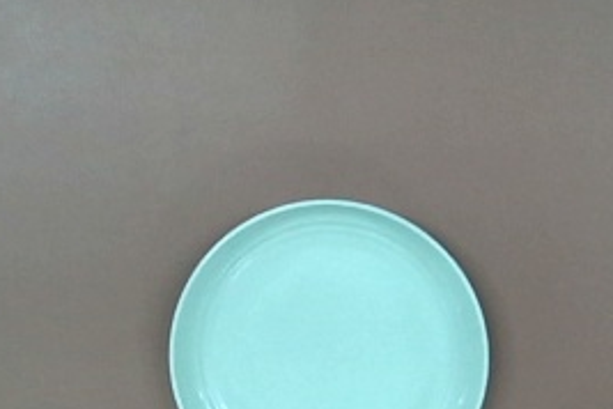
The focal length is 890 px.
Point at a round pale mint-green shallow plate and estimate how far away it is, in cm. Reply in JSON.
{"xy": [331, 327], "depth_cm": 57.1}
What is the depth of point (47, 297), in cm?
57.9
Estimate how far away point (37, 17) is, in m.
0.551
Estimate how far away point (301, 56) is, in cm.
54.9
